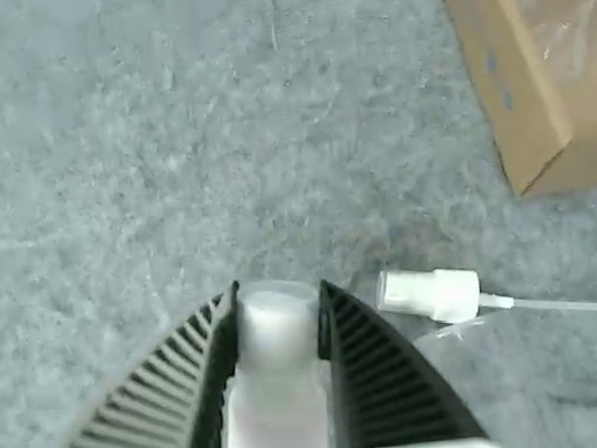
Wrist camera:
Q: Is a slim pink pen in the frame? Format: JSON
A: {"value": false}
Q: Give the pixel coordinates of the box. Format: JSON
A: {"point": [516, 91]}
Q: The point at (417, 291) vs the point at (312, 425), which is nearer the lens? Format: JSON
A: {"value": "point at (312, 425)"}
